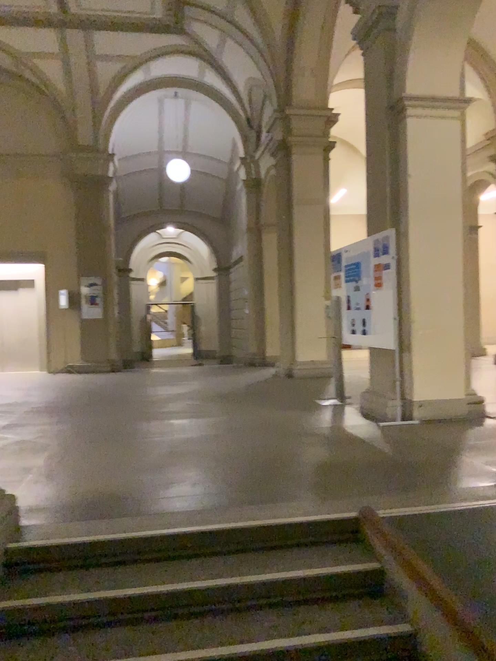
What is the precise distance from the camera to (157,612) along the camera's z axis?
2.46 metres

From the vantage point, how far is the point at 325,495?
3289mm

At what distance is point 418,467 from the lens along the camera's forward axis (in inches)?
150

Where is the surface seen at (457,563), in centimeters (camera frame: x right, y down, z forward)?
(95, 108, 247)

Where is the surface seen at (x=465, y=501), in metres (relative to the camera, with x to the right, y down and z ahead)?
(1.24, 1.01, 3.12)

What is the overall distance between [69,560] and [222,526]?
762 millimetres

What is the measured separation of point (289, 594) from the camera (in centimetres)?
260

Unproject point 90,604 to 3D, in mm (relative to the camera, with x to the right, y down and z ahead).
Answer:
(-696, 1249, 2439)

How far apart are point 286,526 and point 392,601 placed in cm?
63

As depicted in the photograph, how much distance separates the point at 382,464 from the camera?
12.8ft

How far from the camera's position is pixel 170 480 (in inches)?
144

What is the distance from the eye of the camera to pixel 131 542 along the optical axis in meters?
2.77

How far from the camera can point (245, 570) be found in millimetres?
2643

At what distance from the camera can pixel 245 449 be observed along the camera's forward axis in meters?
4.45
